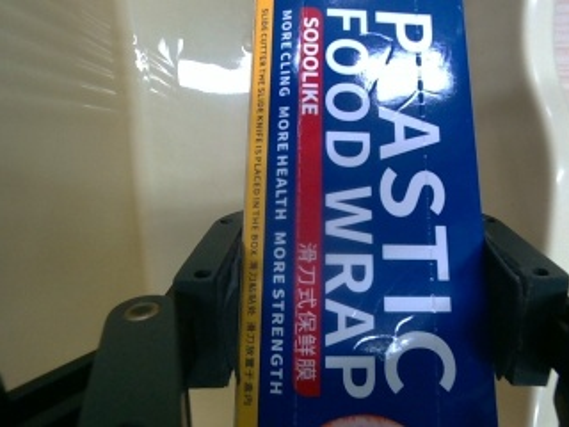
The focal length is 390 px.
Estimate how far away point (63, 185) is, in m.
0.144
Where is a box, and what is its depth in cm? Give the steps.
Pixel: (365, 308)
Endpoints: (246, 213), (479, 213)
Apparent size = 479 - 246 = 233 px
Actual size ≈ 5.2 cm
Depth = focal length × actual size / apparent size = 390 × 5.2 / 233 = 8.7 cm
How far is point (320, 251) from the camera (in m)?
0.083
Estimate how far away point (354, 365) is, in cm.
7.9
